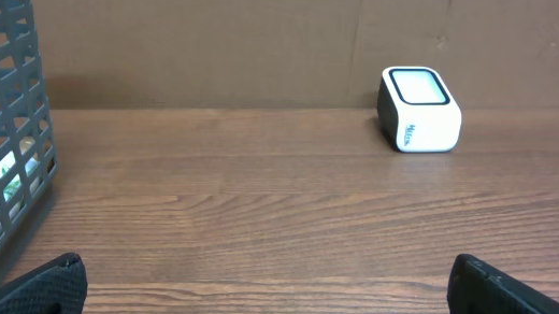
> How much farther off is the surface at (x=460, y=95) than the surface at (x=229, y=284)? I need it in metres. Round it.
0.35 metres
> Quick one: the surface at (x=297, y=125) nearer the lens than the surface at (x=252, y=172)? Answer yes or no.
no
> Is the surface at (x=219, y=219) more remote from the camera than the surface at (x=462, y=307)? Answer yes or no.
yes
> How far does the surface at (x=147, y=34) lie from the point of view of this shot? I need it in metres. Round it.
0.57 metres
